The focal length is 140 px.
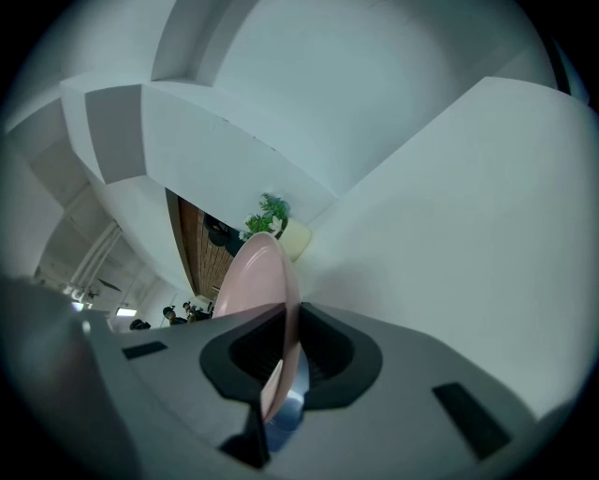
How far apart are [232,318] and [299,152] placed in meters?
0.35

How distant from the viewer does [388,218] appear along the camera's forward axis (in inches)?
8.03

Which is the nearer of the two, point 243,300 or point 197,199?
point 243,300

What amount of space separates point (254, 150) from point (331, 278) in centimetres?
35.1

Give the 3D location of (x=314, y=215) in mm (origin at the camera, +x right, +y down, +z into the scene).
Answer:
(48, -66, 440)

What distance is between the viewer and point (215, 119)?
10.51 inches

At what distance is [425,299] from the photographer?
109 mm

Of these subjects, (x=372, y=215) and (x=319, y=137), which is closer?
(x=372, y=215)

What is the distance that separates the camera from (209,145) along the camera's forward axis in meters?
0.32

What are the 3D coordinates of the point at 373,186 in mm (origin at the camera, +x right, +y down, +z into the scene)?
(162, -108, 276)

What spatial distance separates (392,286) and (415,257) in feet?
0.14

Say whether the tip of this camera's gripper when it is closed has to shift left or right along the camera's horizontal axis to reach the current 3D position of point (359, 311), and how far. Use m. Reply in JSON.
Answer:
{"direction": "right", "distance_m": 0.088}

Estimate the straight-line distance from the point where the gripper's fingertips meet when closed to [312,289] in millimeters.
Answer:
185

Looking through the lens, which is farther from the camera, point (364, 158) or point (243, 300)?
point (364, 158)

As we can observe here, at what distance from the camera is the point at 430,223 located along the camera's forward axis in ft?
0.46

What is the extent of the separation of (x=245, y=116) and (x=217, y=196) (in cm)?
30.1

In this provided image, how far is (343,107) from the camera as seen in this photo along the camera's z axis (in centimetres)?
23.7

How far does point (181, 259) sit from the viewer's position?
135.1 centimetres

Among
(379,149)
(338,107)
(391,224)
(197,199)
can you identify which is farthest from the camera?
(197,199)

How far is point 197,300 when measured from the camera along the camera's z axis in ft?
11.66

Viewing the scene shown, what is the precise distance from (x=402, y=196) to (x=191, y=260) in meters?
2.20

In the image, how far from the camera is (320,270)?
0.949 feet

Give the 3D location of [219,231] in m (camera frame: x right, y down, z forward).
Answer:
(-0.402, -0.025, 0.666)

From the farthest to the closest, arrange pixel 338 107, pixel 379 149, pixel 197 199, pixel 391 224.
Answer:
pixel 197 199 → pixel 379 149 → pixel 338 107 → pixel 391 224

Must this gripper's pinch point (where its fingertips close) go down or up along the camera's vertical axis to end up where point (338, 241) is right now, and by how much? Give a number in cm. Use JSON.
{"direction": "up", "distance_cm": 4.2}

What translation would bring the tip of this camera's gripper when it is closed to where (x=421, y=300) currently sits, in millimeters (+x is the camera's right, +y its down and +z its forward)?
(134, 13, 6)

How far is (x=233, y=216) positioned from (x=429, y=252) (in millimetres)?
584
